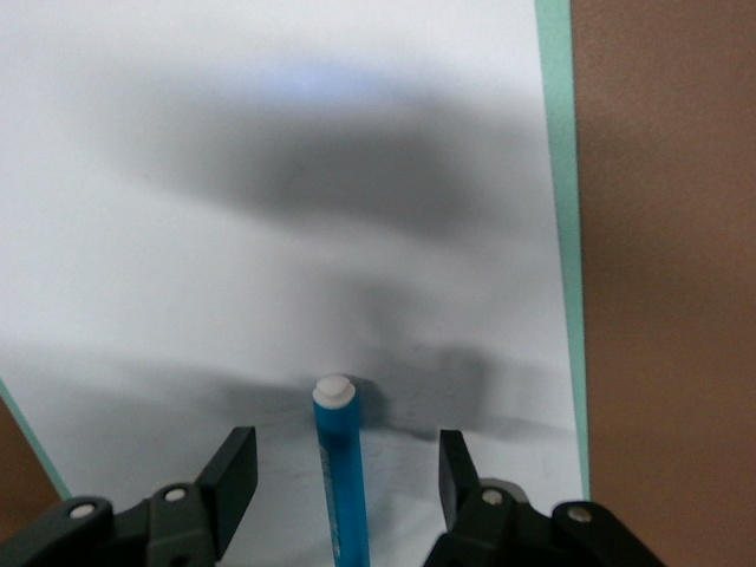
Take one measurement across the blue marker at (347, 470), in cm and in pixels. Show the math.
Real span ≈ 1.5 cm
Endpoints: (323, 473), (362, 469)
Span in pixels = √((362 - 323)² + (473 - 469)²) = 39 px
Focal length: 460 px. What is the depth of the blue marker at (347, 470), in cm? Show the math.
Depth = focal length · real span / span in pixels = 460 · 1.5 / 39 = 17.7 cm
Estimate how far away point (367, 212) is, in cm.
14.7
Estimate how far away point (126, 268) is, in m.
0.157
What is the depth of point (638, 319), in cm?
16.0
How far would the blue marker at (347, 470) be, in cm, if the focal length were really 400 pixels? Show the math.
Depth = focal length · real span / span in pixels = 400 · 1.5 / 39 = 15.4 cm
